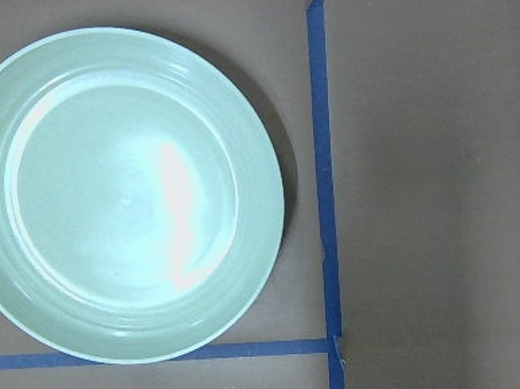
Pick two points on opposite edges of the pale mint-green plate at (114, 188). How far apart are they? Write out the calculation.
Physical span: about 19.9 cm
Edges: (1, 309), (229, 81)
Apparent span = sqrt((229 - 1)^2 + (309 - 81)^2) = 322 px
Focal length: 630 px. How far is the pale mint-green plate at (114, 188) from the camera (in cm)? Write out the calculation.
Distance from the camera = focal length * physical span / apparent span = 630 * 19.9 / 322 = 38.9 cm
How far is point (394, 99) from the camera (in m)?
0.373
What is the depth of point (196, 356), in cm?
41.9
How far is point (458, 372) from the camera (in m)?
0.415
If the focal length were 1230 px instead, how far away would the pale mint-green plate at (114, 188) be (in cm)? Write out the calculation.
Distance from the camera = focal length * physical span / apparent span = 1230 * 19.9 / 322 = 76.0 cm
